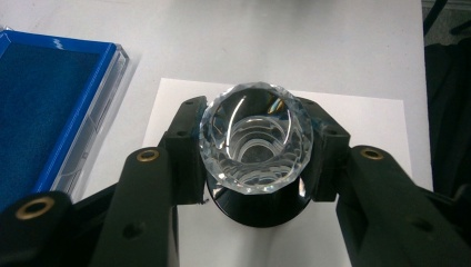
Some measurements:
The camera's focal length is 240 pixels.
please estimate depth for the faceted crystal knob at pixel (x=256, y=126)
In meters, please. 0.100 m, roughly.
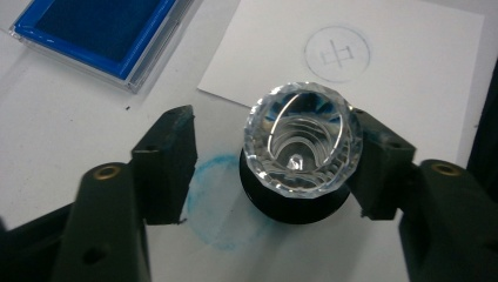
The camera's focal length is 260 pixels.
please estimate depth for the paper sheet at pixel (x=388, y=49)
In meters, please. 0.154 m, roughly.
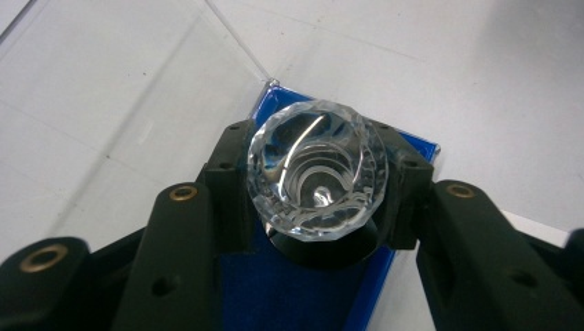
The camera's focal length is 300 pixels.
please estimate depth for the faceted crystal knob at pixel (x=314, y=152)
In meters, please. 0.098 m, roughly.
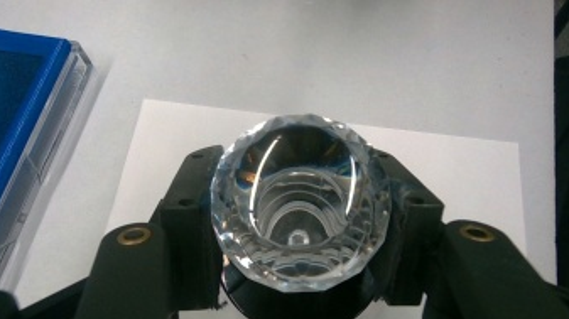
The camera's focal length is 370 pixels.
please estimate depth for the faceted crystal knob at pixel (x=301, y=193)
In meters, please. 0.101 m, roughly.
